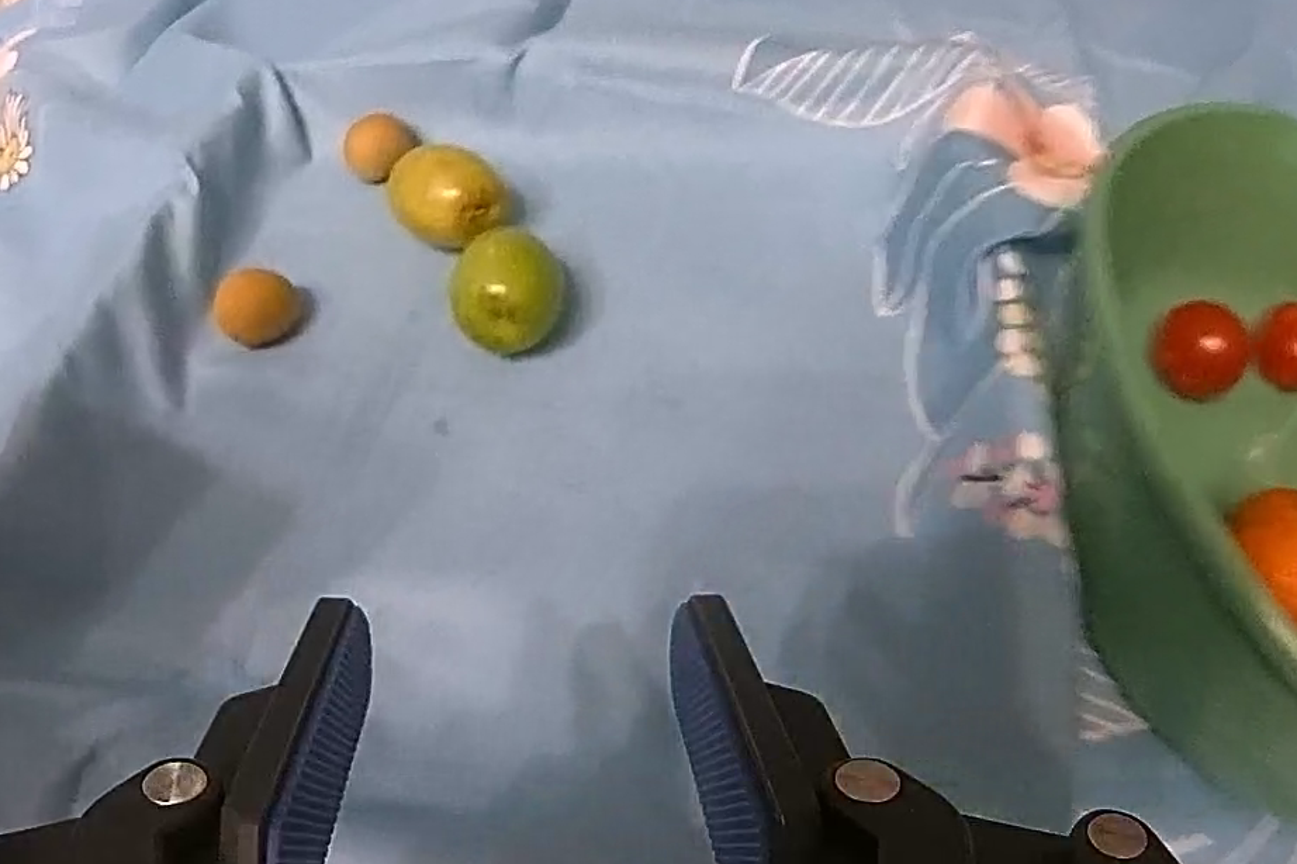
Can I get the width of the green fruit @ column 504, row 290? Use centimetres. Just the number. 3.6
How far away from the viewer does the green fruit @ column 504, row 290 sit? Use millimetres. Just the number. 242
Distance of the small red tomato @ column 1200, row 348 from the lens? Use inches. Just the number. 7.7
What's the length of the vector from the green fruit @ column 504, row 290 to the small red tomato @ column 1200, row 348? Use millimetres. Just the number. 208
